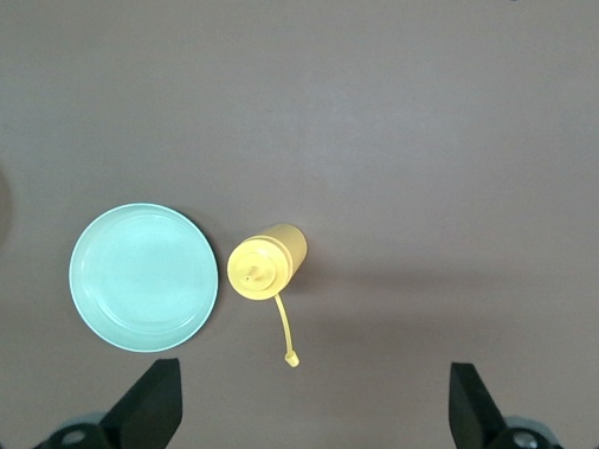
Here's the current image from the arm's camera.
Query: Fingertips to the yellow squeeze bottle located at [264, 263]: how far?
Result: 0.293 m away.
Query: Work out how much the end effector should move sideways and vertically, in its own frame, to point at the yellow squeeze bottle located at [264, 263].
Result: Shift 0.070 m to the left and 0.028 m down.
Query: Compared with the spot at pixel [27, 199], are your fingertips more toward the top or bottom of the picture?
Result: The fingertips are nearer the bottom of the picture than the spot at pixel [27, 199].
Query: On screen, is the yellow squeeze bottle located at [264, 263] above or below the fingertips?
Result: In the image, the yellow squeeze bottle located at [264, 263] is above the fingertips.
